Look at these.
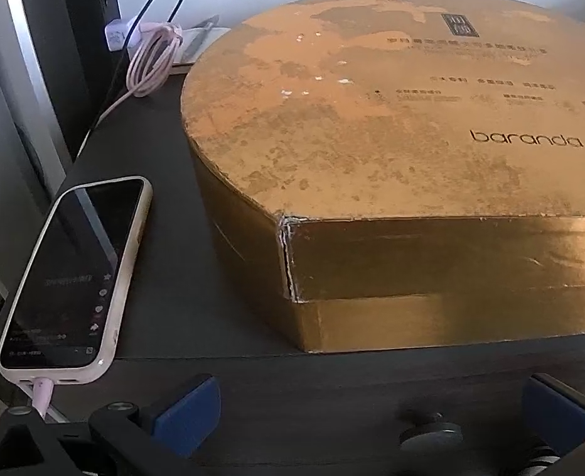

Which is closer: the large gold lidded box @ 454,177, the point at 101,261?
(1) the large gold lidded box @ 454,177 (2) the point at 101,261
1
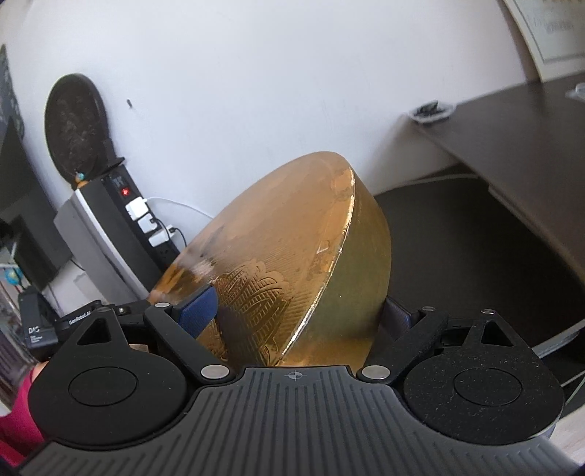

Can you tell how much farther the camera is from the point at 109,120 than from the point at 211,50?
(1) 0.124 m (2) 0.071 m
1
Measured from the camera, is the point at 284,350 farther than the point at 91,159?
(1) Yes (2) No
2
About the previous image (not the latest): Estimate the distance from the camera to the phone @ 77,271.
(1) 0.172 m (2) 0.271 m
2
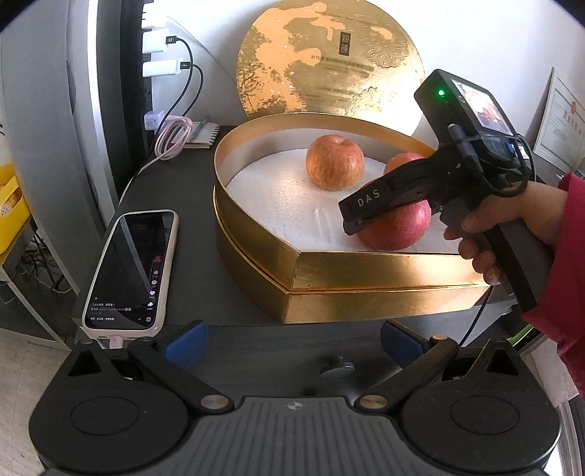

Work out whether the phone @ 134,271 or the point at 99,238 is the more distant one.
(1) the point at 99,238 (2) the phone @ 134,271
1
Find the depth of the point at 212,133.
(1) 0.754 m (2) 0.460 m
2
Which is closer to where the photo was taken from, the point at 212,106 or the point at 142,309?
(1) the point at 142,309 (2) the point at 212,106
1
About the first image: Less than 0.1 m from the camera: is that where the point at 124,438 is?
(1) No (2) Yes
2
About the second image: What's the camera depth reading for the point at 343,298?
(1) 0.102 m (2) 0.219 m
1
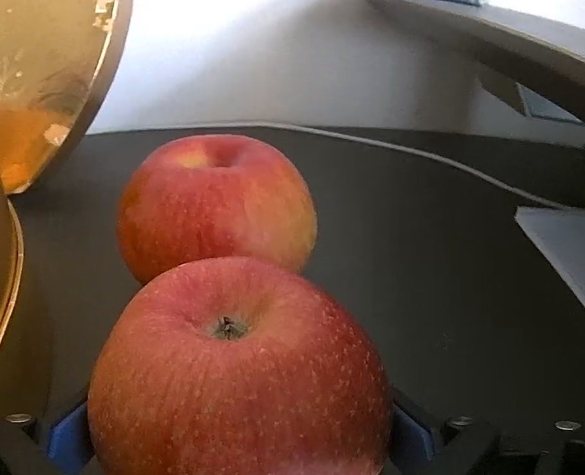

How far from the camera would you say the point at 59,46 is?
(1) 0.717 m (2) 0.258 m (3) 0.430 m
2
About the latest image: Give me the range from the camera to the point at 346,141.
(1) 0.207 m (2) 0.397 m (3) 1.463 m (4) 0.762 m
2
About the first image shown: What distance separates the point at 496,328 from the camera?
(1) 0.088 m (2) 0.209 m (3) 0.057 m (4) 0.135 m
2
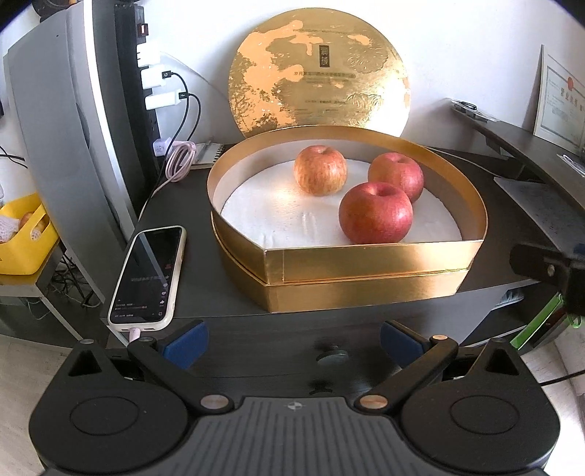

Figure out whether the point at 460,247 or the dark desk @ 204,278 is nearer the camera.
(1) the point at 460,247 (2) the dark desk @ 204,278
1
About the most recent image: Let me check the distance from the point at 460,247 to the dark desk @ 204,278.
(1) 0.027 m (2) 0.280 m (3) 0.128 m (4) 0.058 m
2
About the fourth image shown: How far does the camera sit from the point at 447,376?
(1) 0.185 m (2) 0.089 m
1
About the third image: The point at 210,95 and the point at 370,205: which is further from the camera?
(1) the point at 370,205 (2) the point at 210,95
2
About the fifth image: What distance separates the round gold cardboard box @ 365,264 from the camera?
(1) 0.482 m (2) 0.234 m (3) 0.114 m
2
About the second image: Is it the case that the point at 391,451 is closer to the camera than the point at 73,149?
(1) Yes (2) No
1
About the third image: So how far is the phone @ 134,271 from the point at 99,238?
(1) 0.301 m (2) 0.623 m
1
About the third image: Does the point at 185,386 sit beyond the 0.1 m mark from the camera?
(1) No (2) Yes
1
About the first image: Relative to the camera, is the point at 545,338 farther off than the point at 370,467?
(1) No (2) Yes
1
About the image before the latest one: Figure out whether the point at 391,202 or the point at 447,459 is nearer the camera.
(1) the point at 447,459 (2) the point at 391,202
1
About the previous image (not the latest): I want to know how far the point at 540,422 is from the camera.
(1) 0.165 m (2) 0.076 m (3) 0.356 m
1
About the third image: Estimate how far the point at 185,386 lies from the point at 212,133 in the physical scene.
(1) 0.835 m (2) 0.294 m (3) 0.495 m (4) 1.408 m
3
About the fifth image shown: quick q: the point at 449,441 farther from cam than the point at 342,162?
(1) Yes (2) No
2
